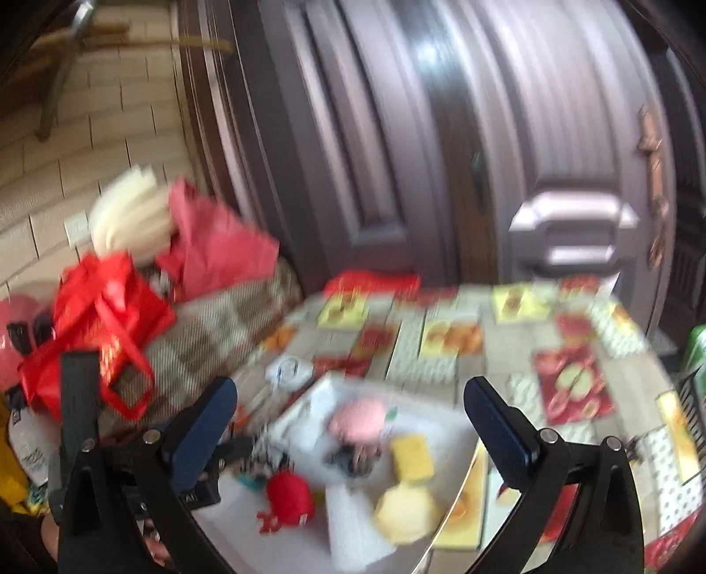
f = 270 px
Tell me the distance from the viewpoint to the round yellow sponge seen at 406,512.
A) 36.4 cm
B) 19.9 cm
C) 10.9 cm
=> B
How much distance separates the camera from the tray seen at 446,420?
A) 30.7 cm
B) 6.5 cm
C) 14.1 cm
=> A
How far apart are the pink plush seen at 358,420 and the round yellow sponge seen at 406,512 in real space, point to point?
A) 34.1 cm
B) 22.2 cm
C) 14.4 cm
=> C
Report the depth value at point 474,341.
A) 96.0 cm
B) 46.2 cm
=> B
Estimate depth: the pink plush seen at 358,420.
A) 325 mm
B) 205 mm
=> A
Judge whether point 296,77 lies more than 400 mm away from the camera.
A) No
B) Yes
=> B
